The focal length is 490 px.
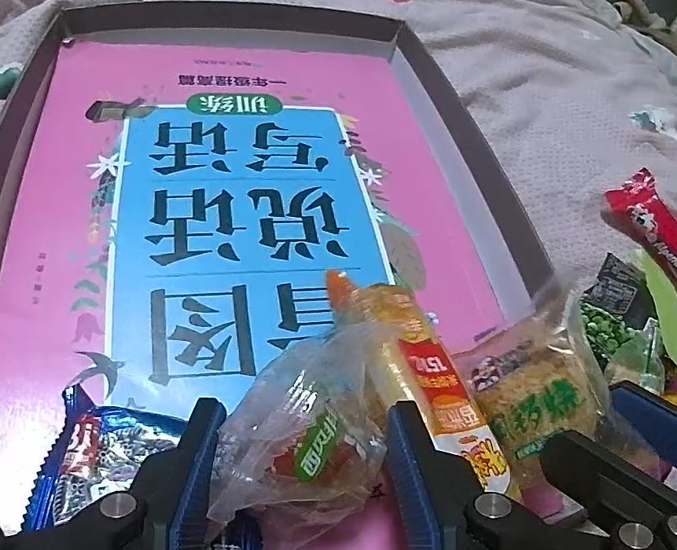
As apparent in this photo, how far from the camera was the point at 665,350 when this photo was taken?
0.181m

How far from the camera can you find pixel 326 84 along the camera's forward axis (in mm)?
272

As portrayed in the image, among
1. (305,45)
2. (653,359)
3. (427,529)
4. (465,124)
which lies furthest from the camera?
(305,45)

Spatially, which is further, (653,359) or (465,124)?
(465,124)

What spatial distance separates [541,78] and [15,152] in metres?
0.382

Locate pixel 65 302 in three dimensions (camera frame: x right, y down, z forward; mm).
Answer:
(-101, 10, 160)

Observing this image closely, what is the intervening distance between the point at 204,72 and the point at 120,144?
0.243 ft

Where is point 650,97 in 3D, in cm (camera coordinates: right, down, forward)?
(34.0, -19.3, 42.2)

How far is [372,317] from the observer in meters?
0.151

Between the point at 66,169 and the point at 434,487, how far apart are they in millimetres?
200

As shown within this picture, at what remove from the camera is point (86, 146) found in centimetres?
20.4

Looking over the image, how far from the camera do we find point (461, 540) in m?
0.071

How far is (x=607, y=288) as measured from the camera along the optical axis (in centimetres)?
21.4

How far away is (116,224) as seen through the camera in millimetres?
184

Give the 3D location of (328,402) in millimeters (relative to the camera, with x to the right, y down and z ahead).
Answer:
(-2, 28, 104)

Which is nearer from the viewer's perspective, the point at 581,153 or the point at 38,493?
the point at 38,493

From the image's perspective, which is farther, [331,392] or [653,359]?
[653,359]

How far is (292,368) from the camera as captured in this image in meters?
0.106

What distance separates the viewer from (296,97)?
0.849 feet

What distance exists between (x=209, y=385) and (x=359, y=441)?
6.9 cm

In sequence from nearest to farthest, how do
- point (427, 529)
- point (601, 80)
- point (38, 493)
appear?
point (427, 529), point (38, 493), point (601, 80)

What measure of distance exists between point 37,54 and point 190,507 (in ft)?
0.781

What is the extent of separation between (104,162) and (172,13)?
0.398 feet
